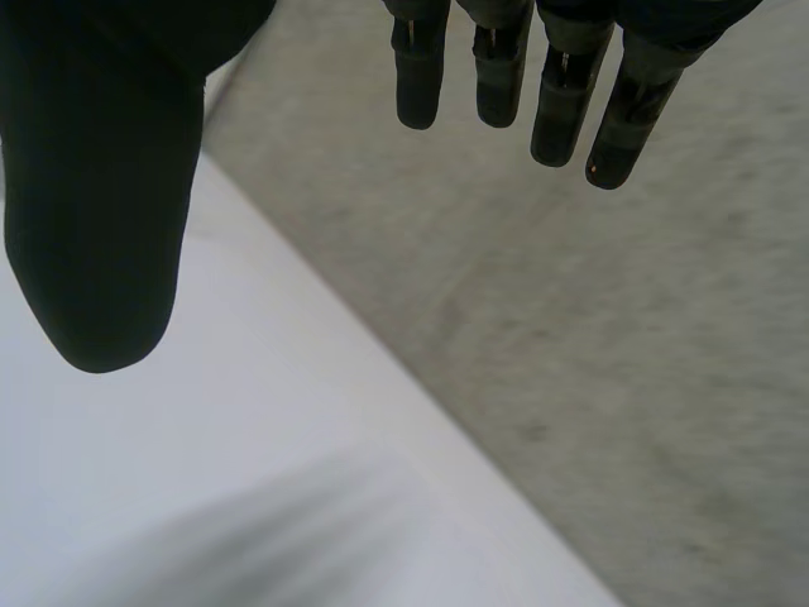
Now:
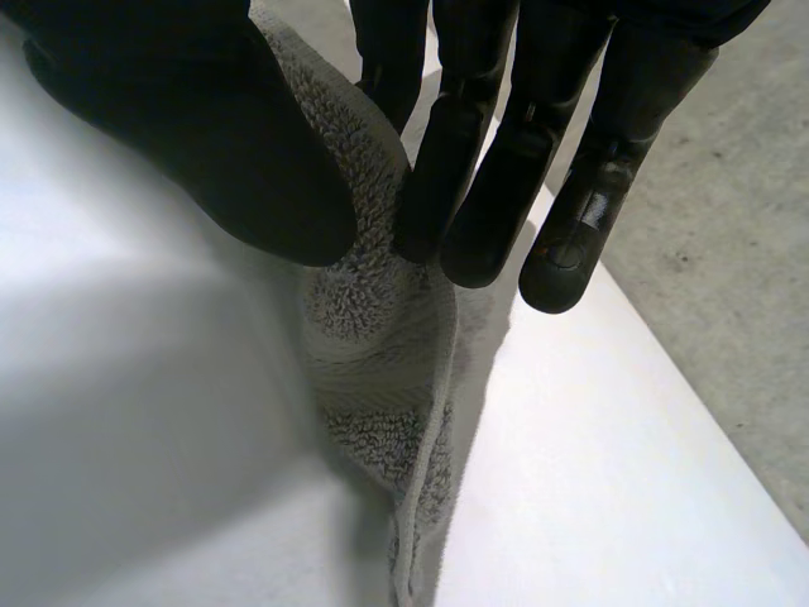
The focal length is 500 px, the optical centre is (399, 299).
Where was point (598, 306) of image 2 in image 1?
[466, 496]
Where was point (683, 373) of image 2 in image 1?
[563, 539]
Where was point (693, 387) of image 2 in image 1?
[575, 552]
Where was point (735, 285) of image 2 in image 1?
[584, 448]
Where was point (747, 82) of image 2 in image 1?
[548, 273]
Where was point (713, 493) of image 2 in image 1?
out of view
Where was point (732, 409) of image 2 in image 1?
[614, 569]
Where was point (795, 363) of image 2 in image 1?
[651, 516]
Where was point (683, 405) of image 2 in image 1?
[566, 580]
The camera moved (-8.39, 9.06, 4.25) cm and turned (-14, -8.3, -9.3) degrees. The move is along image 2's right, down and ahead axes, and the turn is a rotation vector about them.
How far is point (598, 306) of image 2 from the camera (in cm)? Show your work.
Same point in image 1: (466, 496)
Lens distortion: small
Without the rotation = (466, 496) rotated by (14, 8.3, 9.3) degrees = (513, 382)
Shift in x = 513 - 598 = -85 px
Pixels from centre = 513 - 399 = 114 px
Depth = (focal length · move right - pixels from centre · move ahead) / shift = (500 · (-8.39) - 114 · 4.25) / (-85) = (-4195 - 484.5) / (-85) = -4679.5 / (-85) = 55.1 cm
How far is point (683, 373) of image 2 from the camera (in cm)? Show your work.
Same point in image 1: (563, 539)
Lens distortion: small
Without the rotation = (563, 539) rotated by (14, 8.3, 9.3) degrees = (598, 438)
Shift in x = 598 - 683 = -85 px
Pixels from centre = 598 - 399 = 199 px
Depth = (focal length · move right - pixels from centre · move ahead) / shift = (500 · (-8.39) - 199 · 4.25) / (-85) = (-4195 - 845.75) / (-85) = -5040.75 / (-85) = 59.3 cm
